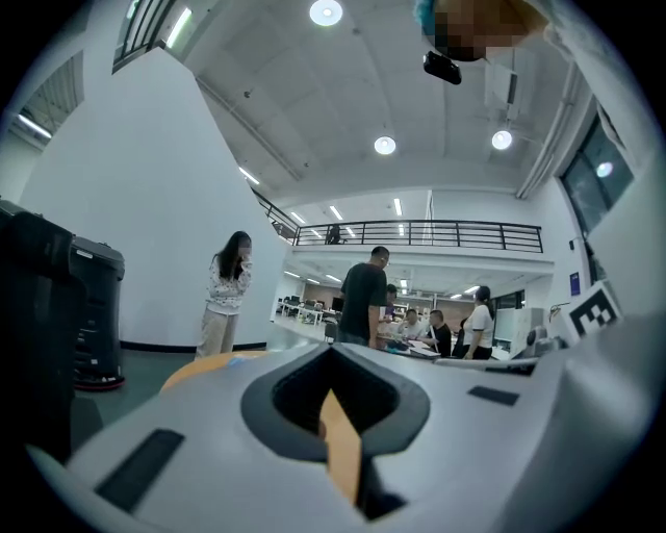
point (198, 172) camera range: 129.1 centimetres.
